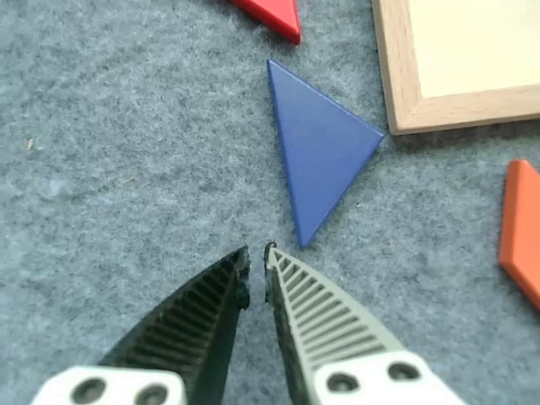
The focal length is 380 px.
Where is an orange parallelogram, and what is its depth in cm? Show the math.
Pixel: (520, 235)
Endpoints: (519, 159), (519, 285)
Size in pixels = 285 - 159 = 126 px
Physical size ≈ 4.1 cm
Depth = focal length × physical size / size in pixels = 380 × 4.1 / 126 = 12.4 cm
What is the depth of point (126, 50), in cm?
14.0
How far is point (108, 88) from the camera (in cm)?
14.0
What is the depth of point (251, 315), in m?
0.13
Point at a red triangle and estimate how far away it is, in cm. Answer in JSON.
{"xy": [278, 14], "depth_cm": 12.9}
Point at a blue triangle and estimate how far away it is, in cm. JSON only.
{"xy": [326, 143], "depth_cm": 12.6}
